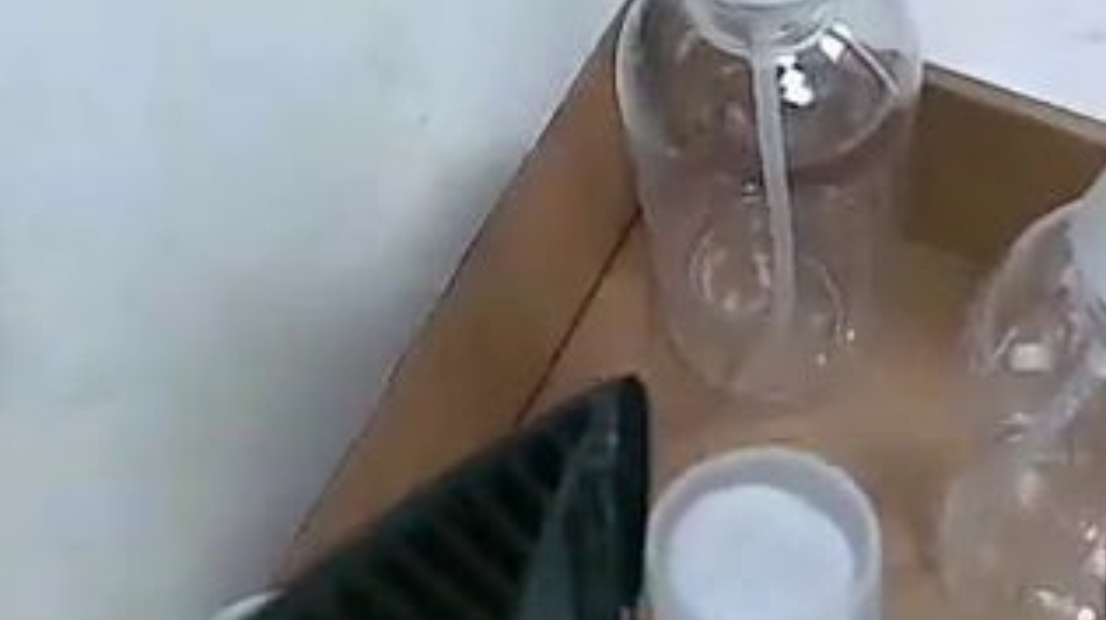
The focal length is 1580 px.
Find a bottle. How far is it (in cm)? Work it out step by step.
Location: (771, 71)
Edges: (631, 5), (901, 5)
Span in the image = 901 − 631 = 270 px
Actual span ≈ 3.7 cm
Distance = focal length × actual span ÷ span in the image = 1580 × 3.7 ÷ 270 = 21.7 cm
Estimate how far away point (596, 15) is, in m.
0.332
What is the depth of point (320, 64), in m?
0.333
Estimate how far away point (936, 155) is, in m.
0.268
